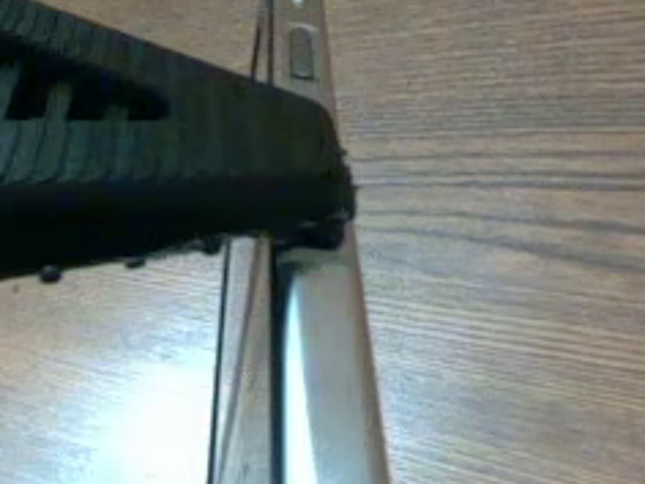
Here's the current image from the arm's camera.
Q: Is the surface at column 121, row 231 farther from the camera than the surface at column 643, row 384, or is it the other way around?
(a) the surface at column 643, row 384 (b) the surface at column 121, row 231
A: (a) the surface at column 643, row 384
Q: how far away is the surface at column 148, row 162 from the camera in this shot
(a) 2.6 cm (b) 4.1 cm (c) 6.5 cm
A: (c) 6.5 cm
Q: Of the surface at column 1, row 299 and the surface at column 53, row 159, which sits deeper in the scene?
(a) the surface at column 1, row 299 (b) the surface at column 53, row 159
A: (a) the surface at column 1, row 299
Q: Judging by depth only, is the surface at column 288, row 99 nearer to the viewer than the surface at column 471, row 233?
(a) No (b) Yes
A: (b) Yes
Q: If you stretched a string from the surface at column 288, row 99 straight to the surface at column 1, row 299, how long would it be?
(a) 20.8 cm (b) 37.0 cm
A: (b) 37.0 cm
